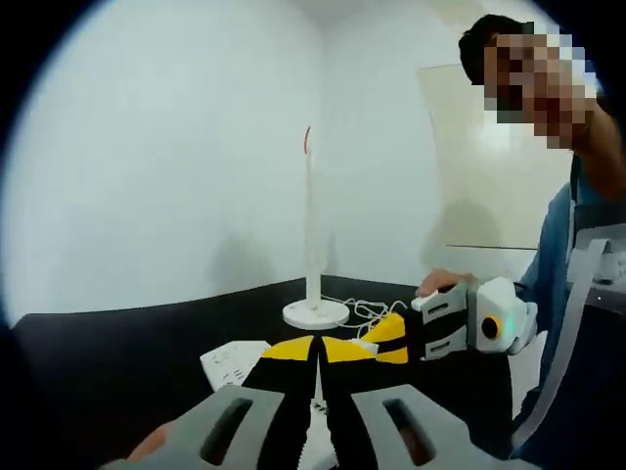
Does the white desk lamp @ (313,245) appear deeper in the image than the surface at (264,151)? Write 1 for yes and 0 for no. 0
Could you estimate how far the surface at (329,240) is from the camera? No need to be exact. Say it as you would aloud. Nine hundred forty-two millimetres
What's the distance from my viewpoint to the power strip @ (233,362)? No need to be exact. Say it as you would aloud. One hundred ninety-four millimetres
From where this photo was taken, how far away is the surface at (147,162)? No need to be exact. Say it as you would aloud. Three hundred seventy-six millimetres
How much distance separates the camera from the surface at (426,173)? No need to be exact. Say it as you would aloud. Six hundred thirty-eight millimetres
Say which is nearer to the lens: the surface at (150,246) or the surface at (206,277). The surface at (150,246)
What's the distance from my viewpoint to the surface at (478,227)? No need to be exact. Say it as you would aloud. Five hundred twenty-four millimetres
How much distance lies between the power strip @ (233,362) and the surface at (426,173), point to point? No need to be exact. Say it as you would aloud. Seven hundred sixty-two millimetres
